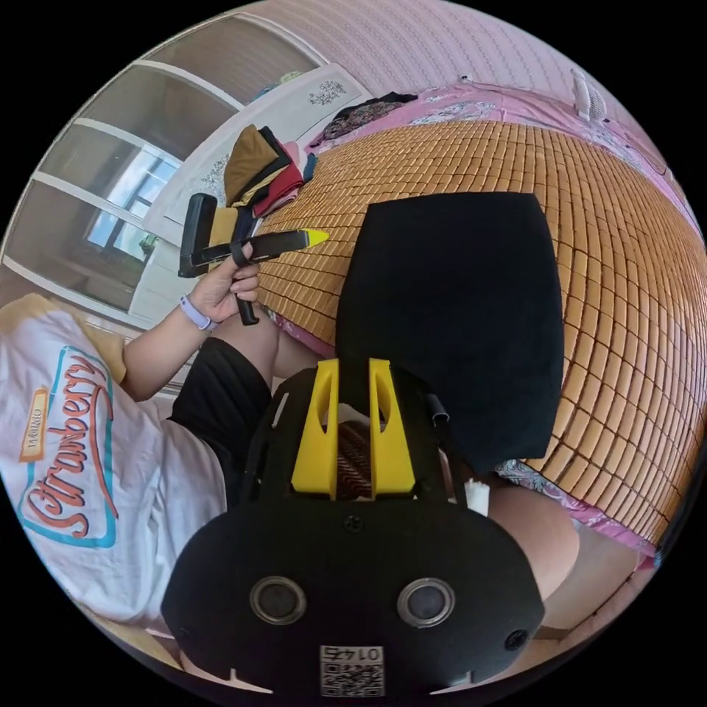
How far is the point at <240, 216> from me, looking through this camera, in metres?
around 0.638 m
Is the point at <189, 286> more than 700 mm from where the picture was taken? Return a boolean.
true
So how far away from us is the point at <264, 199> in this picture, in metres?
around 0.624 m
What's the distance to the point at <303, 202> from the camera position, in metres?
around 0.586 m
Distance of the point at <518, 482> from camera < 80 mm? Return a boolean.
false
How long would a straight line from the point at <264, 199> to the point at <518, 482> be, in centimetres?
around 106.2 cm
